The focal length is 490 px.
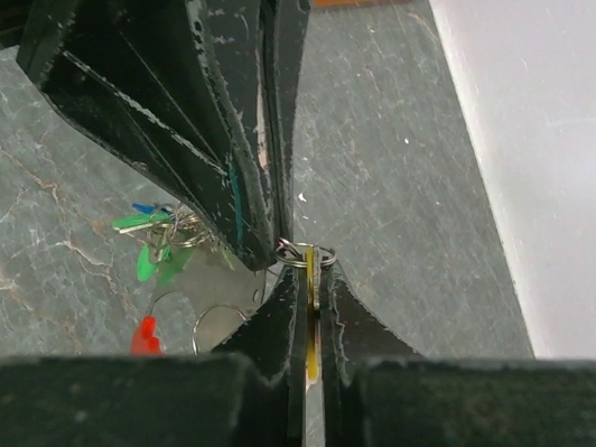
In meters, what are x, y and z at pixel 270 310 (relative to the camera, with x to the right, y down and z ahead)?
(-0.006, 0.018, 0.102)

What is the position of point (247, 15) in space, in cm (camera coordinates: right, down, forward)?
(-1.0, -4.1, 9.5)

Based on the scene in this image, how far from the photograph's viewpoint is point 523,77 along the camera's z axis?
68.4 cm

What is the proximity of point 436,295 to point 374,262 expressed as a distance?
0.117 m

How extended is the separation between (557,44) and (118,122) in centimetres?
68.0

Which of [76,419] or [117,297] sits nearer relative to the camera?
[76,419]

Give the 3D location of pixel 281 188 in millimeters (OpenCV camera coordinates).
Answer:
(-4, -10, 136)

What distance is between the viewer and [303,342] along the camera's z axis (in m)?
0.088

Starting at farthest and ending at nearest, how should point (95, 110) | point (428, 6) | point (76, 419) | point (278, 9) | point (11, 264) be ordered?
point (428, 6)
point (11, 264)
point (95, 110)
point (278, 9)
point (76, 419)

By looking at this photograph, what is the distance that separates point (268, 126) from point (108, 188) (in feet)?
1.111

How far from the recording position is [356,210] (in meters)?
0.583

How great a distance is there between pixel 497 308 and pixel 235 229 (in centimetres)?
66.7

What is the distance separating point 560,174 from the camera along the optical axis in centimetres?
67.8

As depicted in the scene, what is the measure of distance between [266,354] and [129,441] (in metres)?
0.049

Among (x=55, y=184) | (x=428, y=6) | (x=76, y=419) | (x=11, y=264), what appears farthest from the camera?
(x=428, y=6)

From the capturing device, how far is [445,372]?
3.3cm

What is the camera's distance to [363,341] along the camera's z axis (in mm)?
85

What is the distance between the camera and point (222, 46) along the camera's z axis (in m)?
0.094

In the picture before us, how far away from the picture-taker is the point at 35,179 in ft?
1.290

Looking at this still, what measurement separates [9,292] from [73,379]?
394mm

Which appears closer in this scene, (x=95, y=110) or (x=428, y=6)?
(x=95, y=110)

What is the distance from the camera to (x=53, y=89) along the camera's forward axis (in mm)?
127

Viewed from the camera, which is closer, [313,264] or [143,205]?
[313,264]
